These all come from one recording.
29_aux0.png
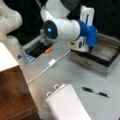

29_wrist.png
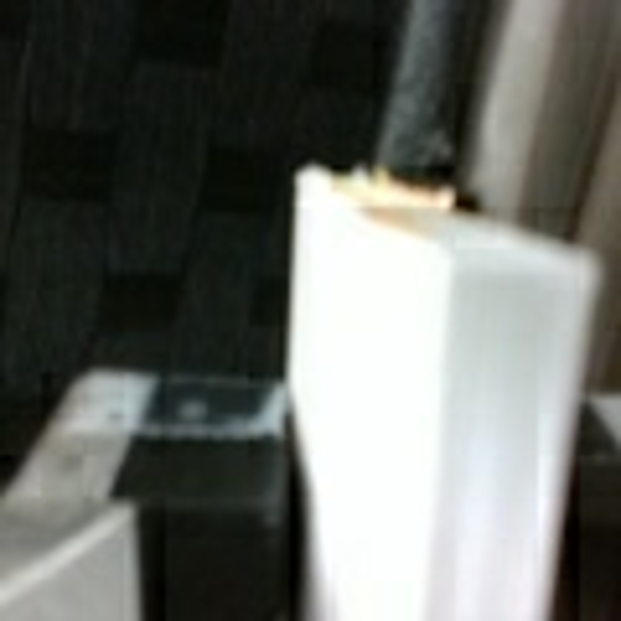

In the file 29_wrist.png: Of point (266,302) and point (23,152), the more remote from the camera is point (266,302).
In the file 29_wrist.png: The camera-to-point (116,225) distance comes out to 328 mm.
